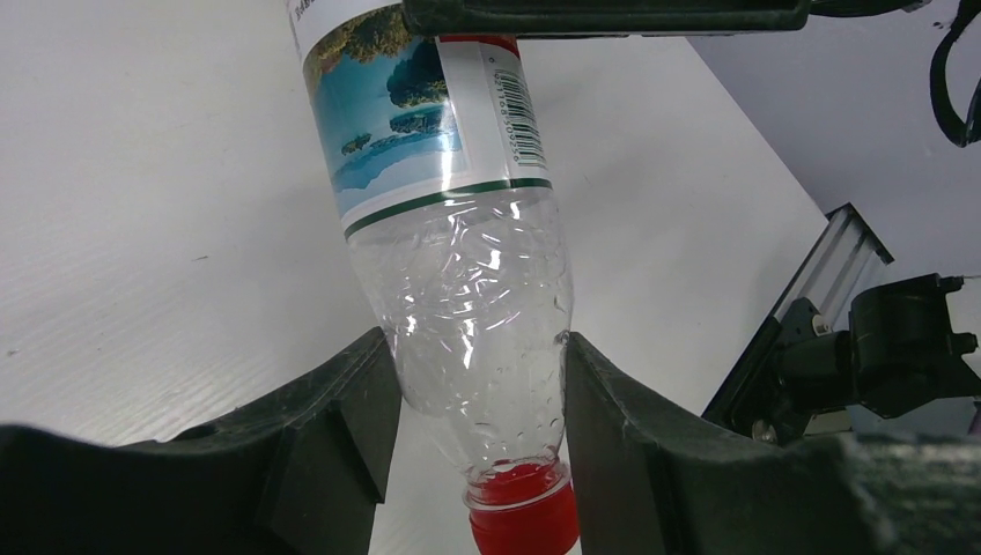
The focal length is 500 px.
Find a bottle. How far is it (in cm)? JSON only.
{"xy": [430, 141], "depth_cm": 11.7}
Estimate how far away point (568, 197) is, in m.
0.430
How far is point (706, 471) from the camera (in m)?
0.042
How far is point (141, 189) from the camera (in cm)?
28.3
